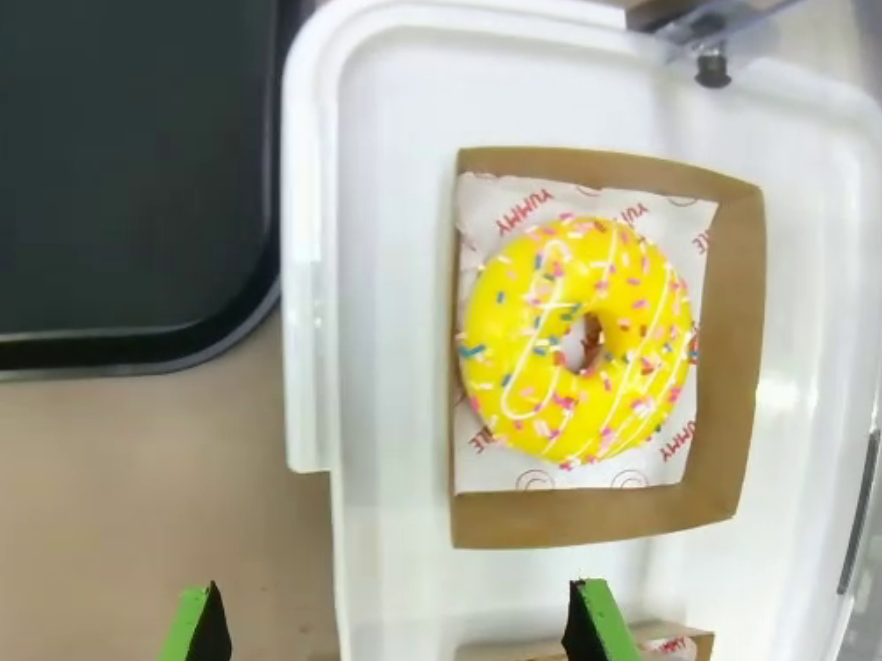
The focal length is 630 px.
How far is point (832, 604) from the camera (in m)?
0.309
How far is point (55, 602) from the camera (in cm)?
23.9
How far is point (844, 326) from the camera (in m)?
0.288
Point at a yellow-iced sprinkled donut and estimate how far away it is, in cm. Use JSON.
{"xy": [574, 269], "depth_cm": 21.0}
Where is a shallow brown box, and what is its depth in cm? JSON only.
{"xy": [554, 516], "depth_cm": 25.0}
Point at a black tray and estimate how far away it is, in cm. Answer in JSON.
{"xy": [76, 113], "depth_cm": 20.4}
